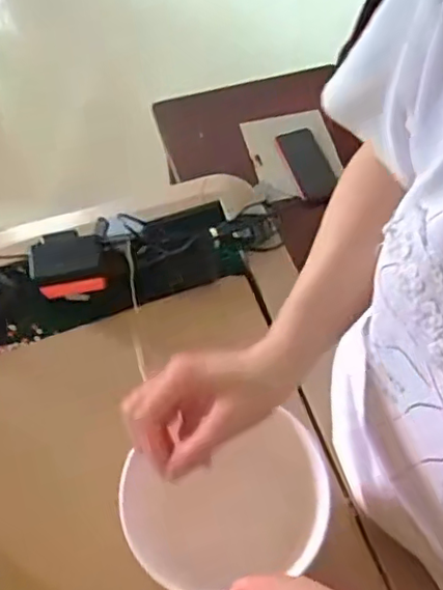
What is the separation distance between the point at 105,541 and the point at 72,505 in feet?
0.172

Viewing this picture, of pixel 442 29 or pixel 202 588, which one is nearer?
pixel 442 29

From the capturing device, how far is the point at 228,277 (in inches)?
28.73

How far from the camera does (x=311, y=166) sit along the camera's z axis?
1.211 metres

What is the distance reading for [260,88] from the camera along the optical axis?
4.133 ft

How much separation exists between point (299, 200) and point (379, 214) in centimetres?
72.8

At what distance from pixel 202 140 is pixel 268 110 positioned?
0.148 metres

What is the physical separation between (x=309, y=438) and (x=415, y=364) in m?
0.163

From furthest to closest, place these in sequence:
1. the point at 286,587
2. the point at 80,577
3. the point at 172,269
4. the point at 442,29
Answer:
the point at 172,269, the point at 80,577, the point at 286,587, the point at 442,29

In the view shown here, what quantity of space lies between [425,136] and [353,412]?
0.295 m

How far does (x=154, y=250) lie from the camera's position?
716mm

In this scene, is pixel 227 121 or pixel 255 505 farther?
pixel 227 121

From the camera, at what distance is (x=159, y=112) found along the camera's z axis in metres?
1.239

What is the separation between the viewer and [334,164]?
1205 millimetres

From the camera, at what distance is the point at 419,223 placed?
36.0cm

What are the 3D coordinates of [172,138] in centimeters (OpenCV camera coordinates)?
(-9.3, -29.8, 122.3)

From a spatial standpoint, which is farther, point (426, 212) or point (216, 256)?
point (216, 256)

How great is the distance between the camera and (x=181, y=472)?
413 millimetres

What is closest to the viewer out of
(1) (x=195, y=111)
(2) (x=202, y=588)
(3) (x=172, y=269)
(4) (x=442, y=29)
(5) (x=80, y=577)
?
(4) (x=442, y=29)

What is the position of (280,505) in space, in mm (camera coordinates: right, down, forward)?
(50, 180, 538)

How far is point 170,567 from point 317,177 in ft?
2.819

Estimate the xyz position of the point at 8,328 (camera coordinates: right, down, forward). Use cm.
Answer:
(-23.4, 3.7, 70.8)

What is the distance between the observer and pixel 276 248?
0.747 meters
